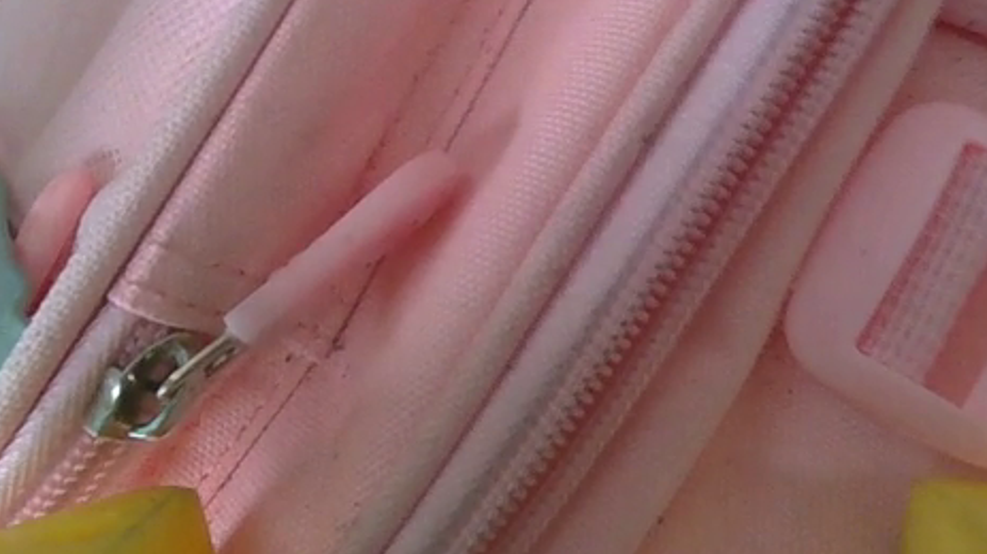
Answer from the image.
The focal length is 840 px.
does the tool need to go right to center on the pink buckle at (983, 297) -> yes
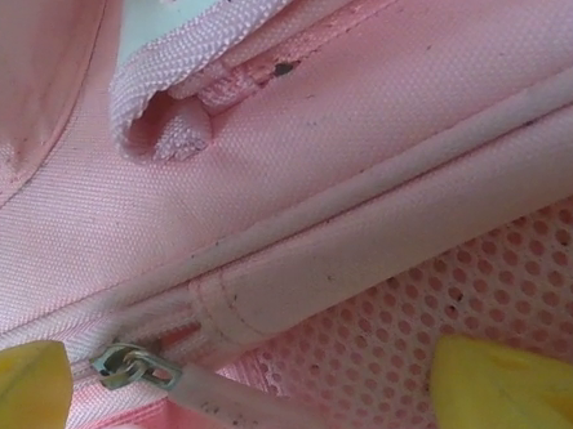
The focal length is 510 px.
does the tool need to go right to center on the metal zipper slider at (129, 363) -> no
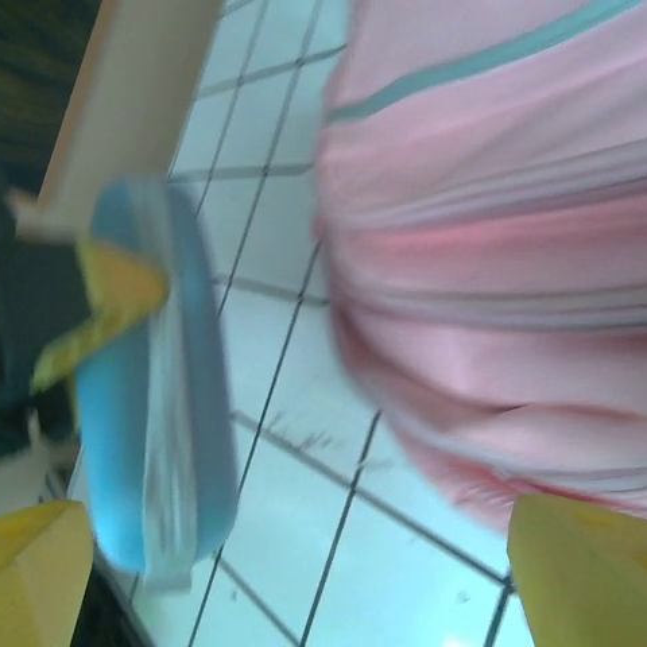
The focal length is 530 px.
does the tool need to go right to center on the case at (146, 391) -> no
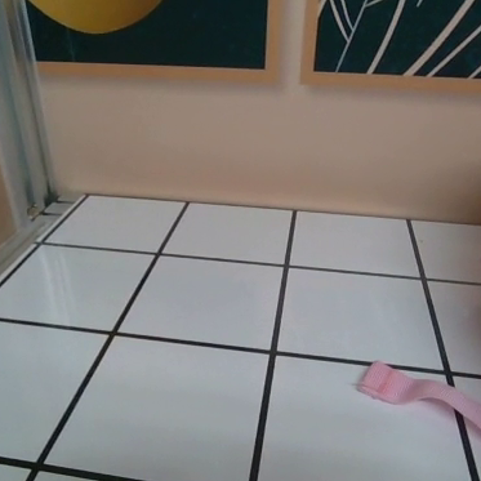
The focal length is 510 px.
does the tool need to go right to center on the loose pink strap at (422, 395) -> yes
